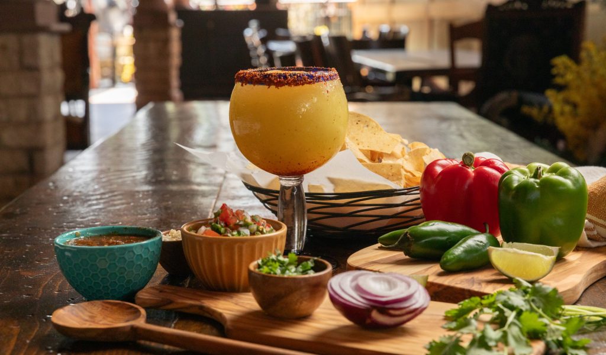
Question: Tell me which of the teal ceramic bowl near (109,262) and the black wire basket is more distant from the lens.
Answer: the black wire basket

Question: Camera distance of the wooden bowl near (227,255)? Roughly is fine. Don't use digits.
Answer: ninety-two centimetres

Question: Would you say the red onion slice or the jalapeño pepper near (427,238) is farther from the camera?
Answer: the jalapeño pepper

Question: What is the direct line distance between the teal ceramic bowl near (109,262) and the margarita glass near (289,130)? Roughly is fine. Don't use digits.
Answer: twenty-three centimetres

